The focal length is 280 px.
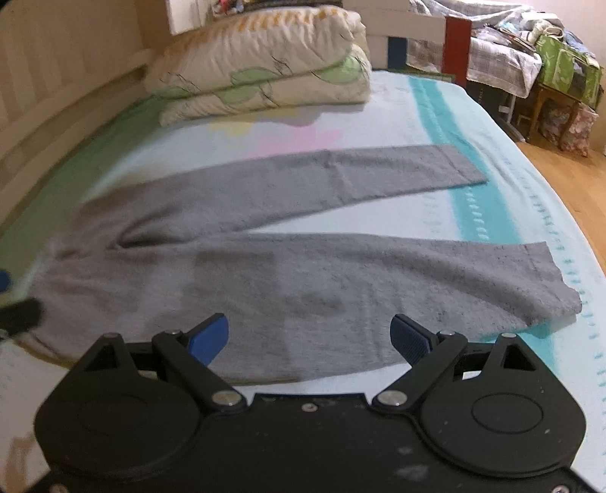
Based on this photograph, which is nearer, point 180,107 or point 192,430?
point 192,430

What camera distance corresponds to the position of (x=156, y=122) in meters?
0.781

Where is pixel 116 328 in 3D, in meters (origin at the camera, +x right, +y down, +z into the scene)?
(-0.248, 0.101, 0.287)

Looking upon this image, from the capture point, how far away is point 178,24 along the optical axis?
0.945 metres

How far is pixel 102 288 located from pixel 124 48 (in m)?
1.148

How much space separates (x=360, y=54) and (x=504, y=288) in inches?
27.36

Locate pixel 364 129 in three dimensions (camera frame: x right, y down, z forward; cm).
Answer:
(12.5, -27.5, 59.5)

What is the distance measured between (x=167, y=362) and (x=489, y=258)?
0.373 meters

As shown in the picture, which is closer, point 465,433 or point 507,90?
point 465,433

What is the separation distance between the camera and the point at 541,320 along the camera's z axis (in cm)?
23.8

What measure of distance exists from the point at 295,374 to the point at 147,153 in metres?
0.664

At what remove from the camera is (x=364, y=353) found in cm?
26.4

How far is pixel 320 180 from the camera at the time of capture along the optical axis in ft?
1.480

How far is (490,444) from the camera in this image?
36 mm

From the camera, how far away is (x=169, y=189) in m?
0.457

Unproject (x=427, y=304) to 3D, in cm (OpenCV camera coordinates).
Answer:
(13.2, 6.2, 28.9)

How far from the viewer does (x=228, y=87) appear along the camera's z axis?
26.50 inches

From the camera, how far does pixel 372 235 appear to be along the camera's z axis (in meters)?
0.361

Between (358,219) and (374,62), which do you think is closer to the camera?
(358,219)

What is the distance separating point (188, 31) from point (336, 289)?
1.306 metres

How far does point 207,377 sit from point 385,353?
234mm

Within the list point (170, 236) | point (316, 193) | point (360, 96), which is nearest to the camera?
point (170, 236)

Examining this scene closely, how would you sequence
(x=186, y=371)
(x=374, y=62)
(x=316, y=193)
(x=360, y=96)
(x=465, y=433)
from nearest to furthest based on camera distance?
(x=465, y=433)
(x=186, y=371)
(x=316, y=193)
(x=360, y=96)
(x=374, y=62)
